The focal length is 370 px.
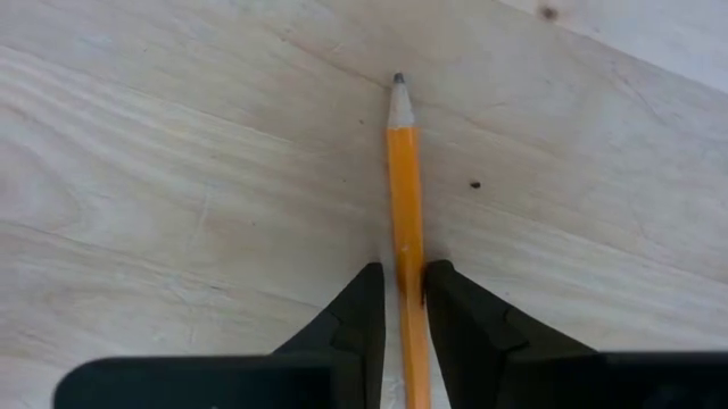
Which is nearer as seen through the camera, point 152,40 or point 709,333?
point 152,40

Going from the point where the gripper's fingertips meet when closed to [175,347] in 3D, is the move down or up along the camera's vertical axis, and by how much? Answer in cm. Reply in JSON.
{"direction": "down", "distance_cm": 2.0}

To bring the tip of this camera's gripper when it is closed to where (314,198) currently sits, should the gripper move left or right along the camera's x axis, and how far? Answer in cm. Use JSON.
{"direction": "left", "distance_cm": 2.3}

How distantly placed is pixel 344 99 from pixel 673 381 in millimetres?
70

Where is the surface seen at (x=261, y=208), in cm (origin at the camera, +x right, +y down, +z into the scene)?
(-2.6, 0.0, 8.9)

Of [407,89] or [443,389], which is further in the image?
[443,389]

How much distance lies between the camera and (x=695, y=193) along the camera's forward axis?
8.7cm

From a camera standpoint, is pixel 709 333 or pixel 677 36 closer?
pixel 677 36

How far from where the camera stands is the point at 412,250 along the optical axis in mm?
89

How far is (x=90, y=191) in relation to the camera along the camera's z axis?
88 mm

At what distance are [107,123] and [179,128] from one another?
16 millimetres

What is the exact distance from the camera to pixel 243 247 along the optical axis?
0.093m

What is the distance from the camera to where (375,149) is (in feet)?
0.276

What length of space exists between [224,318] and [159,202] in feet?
0.115

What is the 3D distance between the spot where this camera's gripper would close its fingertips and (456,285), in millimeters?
26

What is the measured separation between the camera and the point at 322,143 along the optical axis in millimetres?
84

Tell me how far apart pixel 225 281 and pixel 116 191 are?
0.034 meters

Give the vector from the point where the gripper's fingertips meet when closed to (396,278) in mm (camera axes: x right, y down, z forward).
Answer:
(-3, -1, -16)

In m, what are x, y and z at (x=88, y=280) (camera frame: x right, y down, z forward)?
(-0.073, 0.019, 0.096)

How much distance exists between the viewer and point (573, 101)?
0.081 meters

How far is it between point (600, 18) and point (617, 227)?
48 mm

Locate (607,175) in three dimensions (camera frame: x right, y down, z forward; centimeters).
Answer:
(5.7, -0.8, 8.6)

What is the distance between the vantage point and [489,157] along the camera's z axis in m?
0.085

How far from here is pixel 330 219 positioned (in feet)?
0.295

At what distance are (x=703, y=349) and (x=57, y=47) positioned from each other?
17.8 cm
